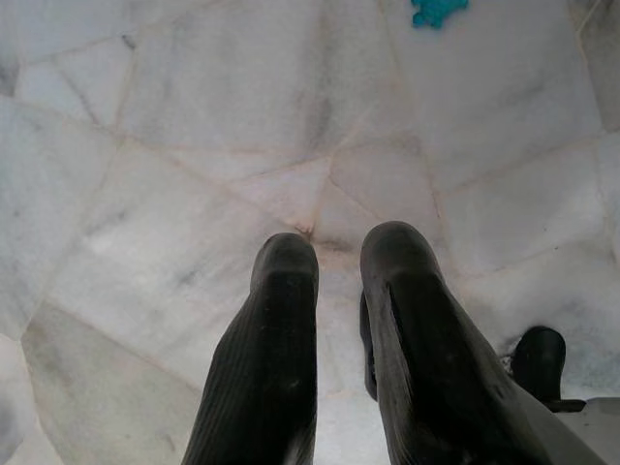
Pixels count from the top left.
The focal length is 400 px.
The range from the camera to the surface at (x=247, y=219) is 67 centimetres.
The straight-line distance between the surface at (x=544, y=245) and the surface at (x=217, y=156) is 56 centimetres.
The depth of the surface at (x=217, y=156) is 68 centimetres.
